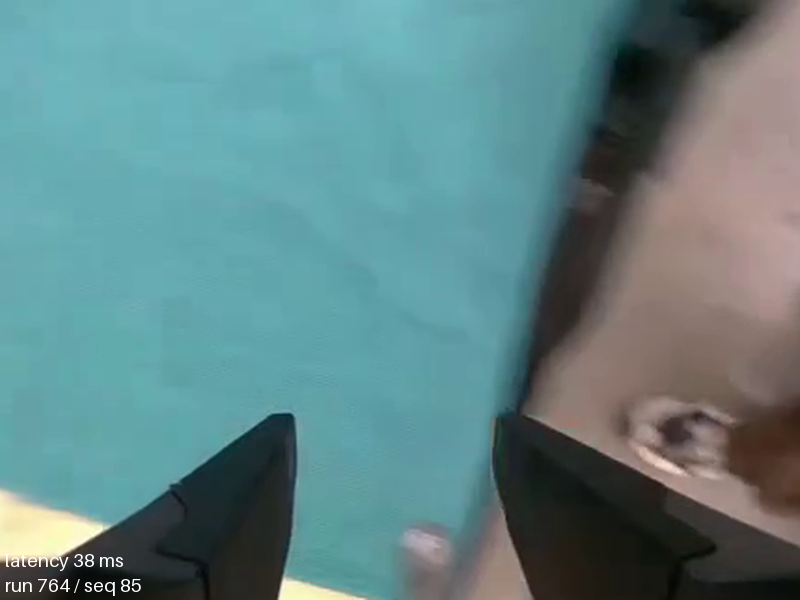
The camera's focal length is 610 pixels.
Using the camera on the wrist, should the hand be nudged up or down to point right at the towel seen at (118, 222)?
up
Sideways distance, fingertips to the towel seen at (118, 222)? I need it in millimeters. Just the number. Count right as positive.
-89
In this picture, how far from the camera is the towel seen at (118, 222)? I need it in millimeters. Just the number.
207
